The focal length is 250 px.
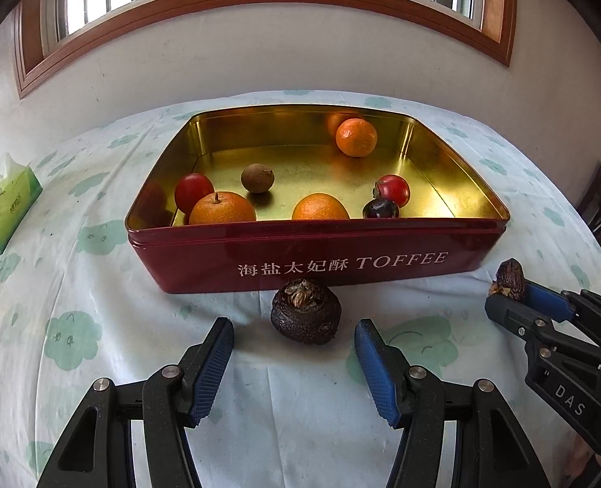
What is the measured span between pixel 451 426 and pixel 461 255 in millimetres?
104

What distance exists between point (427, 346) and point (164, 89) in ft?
2.266

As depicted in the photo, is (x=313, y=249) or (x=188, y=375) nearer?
(x=188, y=375)

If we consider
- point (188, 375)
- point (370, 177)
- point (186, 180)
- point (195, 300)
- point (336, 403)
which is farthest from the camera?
point (370, 177)

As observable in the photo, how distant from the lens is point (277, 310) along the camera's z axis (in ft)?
0.376

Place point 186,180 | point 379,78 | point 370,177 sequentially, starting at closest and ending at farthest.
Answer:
point 186,180
point 370,177
point 379,78

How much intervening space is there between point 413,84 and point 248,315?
0.706m

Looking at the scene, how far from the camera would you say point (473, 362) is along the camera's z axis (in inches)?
4.27

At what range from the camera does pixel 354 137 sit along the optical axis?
22.5 centimetres

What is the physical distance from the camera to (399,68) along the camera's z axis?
19.44 inches

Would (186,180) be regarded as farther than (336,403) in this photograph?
Yes

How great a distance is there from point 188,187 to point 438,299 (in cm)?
18.4

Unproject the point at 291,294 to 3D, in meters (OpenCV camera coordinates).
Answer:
(-0.004, 0.024, 0.117)

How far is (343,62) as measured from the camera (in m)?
0.483

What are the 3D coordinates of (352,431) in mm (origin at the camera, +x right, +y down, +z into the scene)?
(24, 85, 88)

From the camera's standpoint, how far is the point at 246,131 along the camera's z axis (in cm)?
23.6

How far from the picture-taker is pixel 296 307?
11.3 cm

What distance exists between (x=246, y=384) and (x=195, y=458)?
0.154 feet

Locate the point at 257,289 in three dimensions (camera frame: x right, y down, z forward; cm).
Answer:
(-2.4, 2.6, 13.8)

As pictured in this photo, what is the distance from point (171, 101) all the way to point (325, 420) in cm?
67.7

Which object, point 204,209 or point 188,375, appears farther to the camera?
point 204,209

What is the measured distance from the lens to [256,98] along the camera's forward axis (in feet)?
1.286

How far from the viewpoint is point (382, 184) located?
0.591ft
